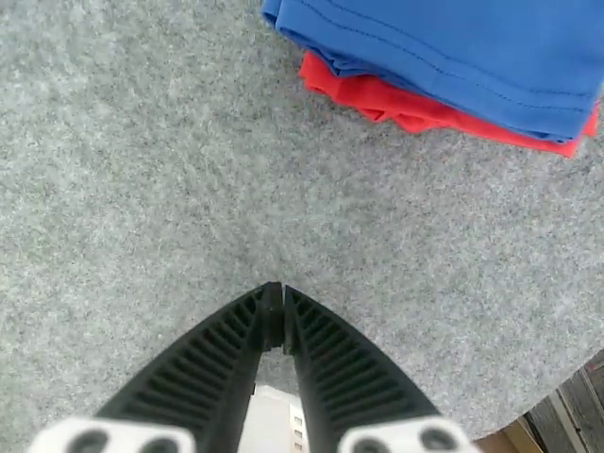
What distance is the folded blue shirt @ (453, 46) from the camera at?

About 185mm

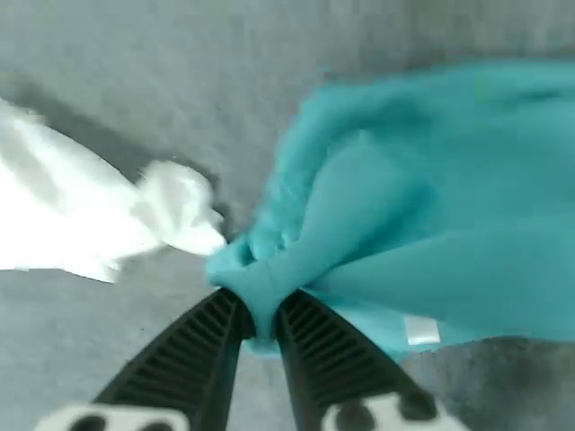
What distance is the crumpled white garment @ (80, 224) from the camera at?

About 250mm

